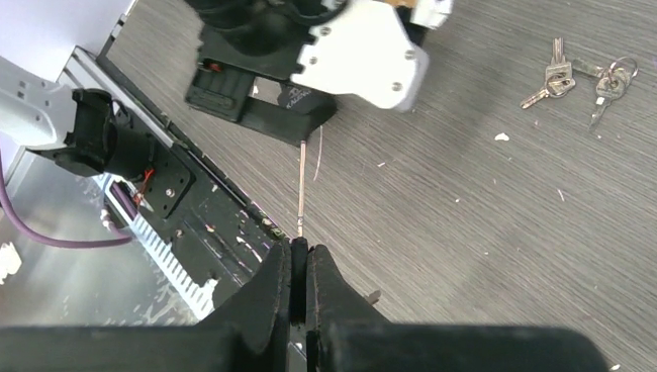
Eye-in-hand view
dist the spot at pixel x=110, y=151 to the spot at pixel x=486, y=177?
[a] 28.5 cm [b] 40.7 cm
[b]
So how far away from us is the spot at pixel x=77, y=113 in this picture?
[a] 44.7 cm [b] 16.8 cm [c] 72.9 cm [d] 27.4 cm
[a]
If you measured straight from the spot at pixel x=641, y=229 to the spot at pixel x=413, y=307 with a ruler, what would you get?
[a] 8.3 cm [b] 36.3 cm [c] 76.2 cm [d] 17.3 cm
[d]
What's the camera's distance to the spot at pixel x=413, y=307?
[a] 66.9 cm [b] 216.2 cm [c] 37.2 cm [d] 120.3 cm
[c]
